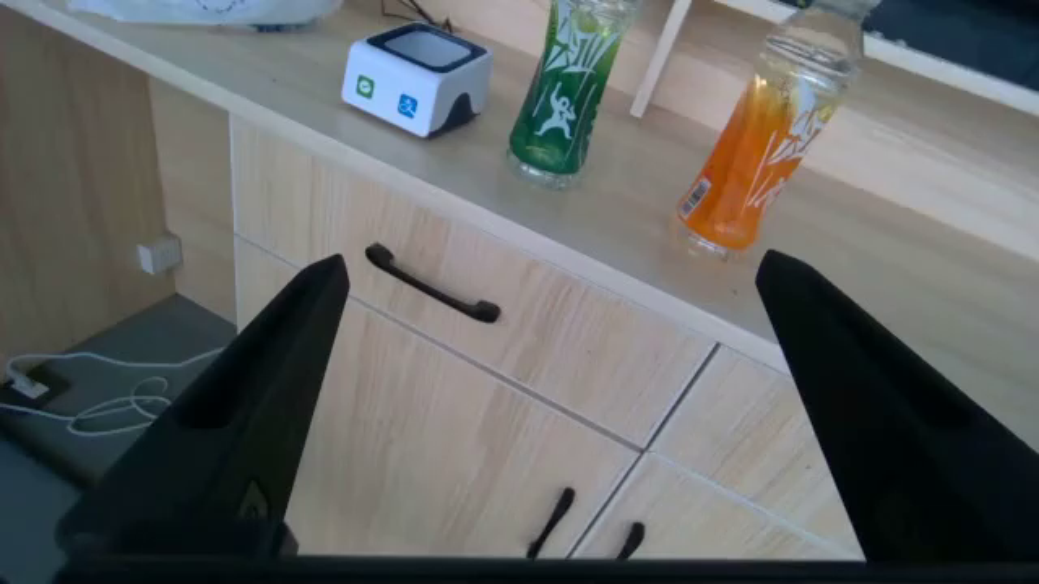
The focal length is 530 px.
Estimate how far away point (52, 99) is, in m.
0.980
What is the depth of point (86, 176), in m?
1.099
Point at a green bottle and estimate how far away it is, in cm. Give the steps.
Pixel: (567, 81)
Endpoints: (534, 73), (600, 95)
Span in pixels = √((600 − 534)² + (95 − 73)²) = 70 px
Real span ≈ 5.2 cm
Distance = focal length × real span ÷ span in pixels = 530 × 5.2 ÷ 70 = 39.4 cm
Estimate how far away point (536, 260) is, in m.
0.382
